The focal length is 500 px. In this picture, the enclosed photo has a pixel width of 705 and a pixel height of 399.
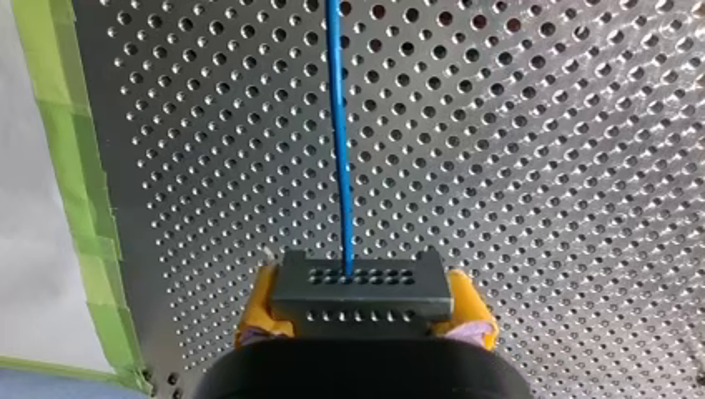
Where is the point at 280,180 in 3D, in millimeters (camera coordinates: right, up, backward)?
(-57, 25, -383)

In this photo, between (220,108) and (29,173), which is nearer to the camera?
(220,108)

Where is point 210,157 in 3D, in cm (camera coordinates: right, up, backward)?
(-10.9, 4.2, -37.7)

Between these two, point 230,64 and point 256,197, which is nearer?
point 230,64

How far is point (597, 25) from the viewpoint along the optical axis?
29.2 centimetres

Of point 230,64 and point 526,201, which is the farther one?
point 526,201

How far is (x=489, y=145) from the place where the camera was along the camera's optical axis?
0.346m

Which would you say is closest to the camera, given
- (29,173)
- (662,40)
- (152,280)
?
(662,40)

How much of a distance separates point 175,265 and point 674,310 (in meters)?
0.432

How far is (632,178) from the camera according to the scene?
351mm

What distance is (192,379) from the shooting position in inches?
22.16

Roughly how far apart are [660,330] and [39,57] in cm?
53.3

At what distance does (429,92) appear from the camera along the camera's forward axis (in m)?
0.327

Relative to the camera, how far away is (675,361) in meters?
0.462

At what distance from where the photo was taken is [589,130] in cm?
33.2

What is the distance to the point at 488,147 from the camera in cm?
34.8

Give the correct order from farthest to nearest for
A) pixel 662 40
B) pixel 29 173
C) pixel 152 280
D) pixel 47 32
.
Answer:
pixel 152 280 > pixel 29 173 > pixel 47 32 > pixel 662 40

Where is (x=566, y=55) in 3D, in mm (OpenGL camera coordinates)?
(128, 96, -304)

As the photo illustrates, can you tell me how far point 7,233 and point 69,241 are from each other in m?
0.063

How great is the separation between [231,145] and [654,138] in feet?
0.951

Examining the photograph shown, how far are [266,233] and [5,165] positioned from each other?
219 mm

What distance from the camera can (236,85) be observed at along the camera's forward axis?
0.339 metres

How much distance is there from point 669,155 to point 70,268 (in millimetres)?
505
